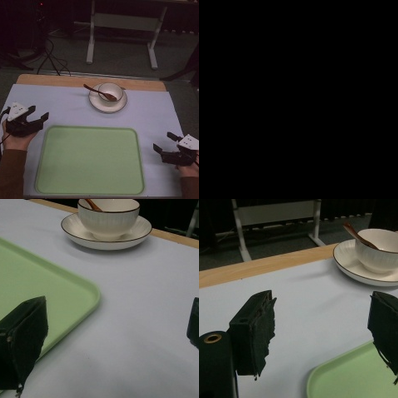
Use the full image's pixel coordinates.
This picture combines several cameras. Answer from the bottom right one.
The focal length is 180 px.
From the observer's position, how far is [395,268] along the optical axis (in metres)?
0.343

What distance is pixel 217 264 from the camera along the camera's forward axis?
1621 mm

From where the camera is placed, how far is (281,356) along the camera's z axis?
24.4 cm

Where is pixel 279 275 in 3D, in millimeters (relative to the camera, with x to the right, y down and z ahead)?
(-39, -48, 383)

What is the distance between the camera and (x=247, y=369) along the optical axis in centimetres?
7.7

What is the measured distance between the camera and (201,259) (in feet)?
5.466

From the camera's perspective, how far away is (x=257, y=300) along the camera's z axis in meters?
0.091

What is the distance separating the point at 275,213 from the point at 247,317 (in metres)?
1.808

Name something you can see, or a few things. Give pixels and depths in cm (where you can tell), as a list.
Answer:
- spoon [355, 233]
- saucer [349, 265]: 40.3 cm
- bowl [386, 246]

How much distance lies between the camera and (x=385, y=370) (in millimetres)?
224

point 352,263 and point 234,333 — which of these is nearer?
point 234,333

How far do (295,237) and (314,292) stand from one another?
1.833 meters

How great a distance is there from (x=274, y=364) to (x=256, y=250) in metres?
1.710

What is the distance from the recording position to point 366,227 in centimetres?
227.5

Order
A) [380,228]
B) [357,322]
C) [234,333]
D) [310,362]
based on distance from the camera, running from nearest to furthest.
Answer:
[234,333], [310,362], [357,322], [380,228]

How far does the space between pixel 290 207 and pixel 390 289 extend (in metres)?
1.614

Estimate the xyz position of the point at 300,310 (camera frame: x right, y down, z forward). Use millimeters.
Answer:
(4, 21, 308)

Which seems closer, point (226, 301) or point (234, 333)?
point (234, 333)
